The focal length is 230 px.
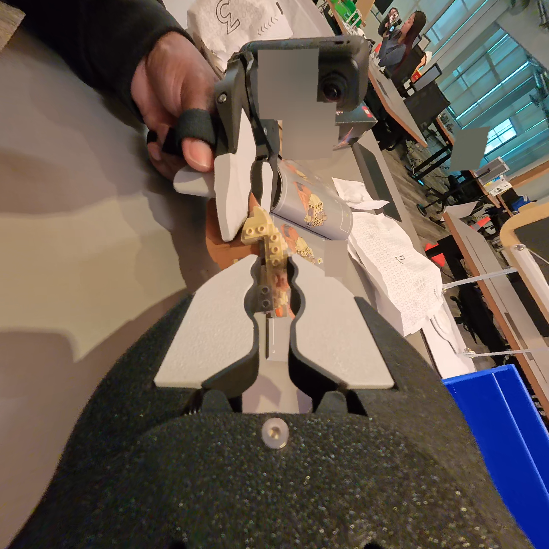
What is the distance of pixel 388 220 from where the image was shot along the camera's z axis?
1.551ft

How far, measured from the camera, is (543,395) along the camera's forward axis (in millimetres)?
1091

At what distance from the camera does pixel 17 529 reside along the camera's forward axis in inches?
4.33

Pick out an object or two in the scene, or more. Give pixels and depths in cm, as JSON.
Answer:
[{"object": "booklet", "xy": [314, 207], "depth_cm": 31.0}, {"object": "tan plate", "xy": [274, 246], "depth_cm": 13.9}, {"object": "blue bin", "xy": [490, 445], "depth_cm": 30.8}]

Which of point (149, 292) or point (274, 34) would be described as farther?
point (274, 34)

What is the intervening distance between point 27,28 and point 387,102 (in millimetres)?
2469

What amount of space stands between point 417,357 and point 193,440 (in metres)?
0.066

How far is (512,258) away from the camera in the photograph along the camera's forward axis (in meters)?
0.428

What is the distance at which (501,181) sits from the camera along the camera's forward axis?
11.002 ft

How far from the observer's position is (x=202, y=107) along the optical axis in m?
0.162

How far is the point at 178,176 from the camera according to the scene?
17.5 centimetres

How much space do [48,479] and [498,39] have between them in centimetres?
851.4

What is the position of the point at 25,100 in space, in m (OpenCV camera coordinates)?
(-0.208, -0.146, 0.193)

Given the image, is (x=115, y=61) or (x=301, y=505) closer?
(x=301, y=505)

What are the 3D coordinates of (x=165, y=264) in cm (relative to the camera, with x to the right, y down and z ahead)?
(-9.6, -0.9, 20.4)

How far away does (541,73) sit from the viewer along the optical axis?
4.661 meters

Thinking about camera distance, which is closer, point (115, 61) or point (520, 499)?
point (115, 61)

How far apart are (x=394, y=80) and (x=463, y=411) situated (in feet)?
13.406
